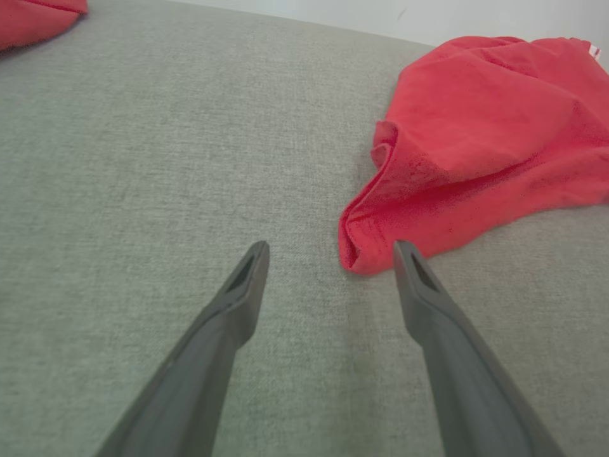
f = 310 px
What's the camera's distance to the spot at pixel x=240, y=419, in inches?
4.2 inches
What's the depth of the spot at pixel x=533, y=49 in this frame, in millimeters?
270 millimeters
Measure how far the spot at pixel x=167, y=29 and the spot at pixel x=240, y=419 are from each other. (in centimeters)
29.8 centimeters
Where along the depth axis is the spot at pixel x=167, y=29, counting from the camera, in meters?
0.267 meters
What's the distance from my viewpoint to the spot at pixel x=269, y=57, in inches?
9.9 inches
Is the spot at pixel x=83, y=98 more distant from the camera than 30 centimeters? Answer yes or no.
no
